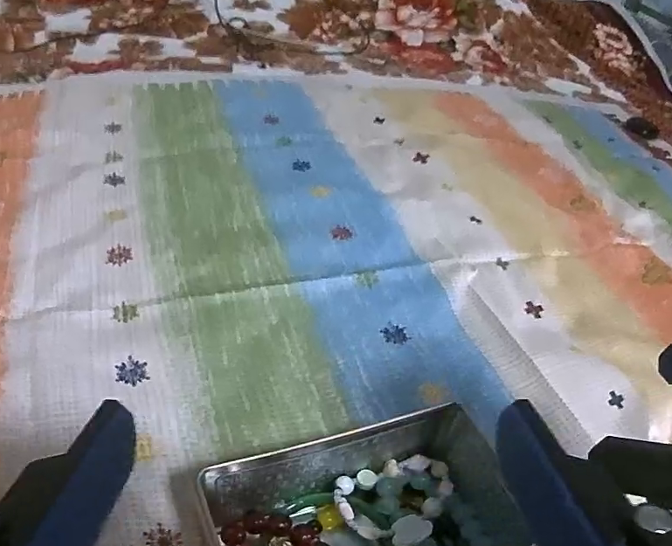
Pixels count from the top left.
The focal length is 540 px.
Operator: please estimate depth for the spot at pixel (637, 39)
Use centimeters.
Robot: Close to 114.3cm.
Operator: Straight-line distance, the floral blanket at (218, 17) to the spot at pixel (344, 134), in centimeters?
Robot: Close to 43.9cm.
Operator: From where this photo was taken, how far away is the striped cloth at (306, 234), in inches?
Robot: Approximately 18.4in.
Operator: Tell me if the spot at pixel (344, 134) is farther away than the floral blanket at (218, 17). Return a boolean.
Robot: false
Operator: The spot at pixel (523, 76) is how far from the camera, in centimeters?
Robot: 99.0cm.
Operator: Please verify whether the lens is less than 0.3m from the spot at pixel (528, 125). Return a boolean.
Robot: false
